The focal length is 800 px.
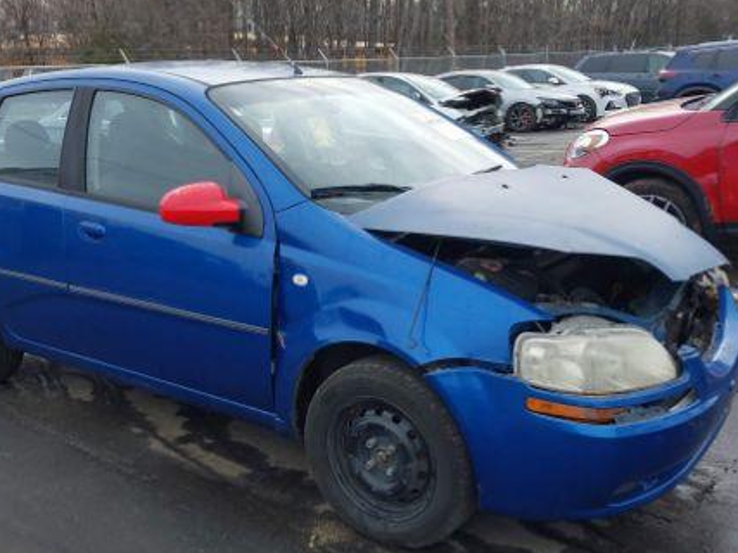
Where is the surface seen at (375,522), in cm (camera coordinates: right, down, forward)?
(2, 89, 292)

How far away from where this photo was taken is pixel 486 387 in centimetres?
257

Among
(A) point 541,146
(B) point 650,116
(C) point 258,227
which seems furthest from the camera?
(A) point 541,146

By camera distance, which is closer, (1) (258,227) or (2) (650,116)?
(1) (258,227)

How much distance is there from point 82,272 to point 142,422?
2.85 feet

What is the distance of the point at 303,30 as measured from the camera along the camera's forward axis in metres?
37.0

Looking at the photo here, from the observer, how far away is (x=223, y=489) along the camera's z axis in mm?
3349

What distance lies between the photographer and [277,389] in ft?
10.2

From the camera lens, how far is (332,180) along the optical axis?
10.5 ft

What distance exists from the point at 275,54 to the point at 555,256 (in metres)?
33.4

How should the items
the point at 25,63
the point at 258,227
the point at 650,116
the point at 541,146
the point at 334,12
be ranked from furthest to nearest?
1. the point at 334,12
2. the point at 25,63
3. the point at 541,146
4. the point at 650,116
5. the point at 258,227

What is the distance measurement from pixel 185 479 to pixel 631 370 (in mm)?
1913

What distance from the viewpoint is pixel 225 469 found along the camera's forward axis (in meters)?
3.52

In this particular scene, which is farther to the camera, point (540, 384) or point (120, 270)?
point (120, 270)

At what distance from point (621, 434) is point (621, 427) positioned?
0.9 inches

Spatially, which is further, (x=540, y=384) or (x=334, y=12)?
(x=334, y=12)

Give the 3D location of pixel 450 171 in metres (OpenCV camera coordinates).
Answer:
(0.36, -0.46, 3.59)

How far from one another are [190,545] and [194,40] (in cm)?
3173

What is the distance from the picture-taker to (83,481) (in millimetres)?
3431

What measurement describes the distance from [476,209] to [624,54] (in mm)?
23129

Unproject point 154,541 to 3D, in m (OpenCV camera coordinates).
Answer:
(-0.81, 1.00, 2.98)

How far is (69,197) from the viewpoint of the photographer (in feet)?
12.0

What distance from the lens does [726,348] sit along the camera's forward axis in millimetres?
3012
